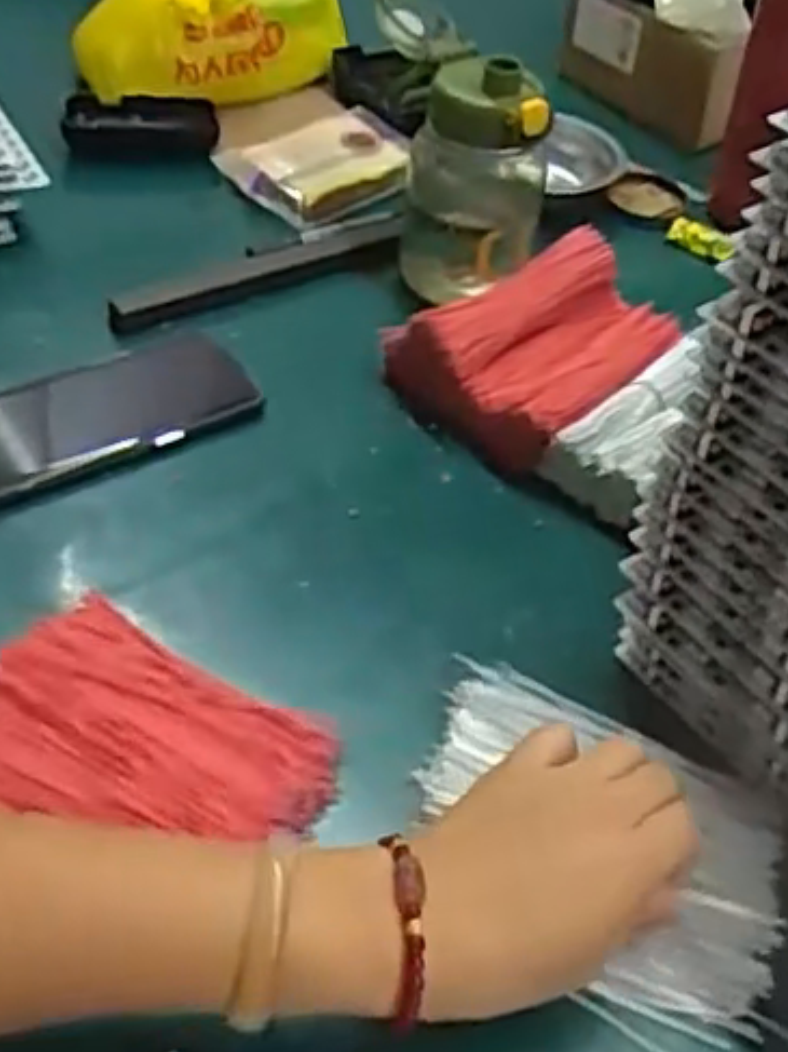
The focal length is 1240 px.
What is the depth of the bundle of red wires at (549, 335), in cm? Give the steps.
Opposite edges: (417, 414), (609, 243)
Actual span ≈ 15.7 cm
Span in the image = √((609 − 417)² + (414 − 243)²) = 257 px
Distance from the camera = focal length × actual span / span in the image = 1240 × 15.7 / 257 = 75.8 cm
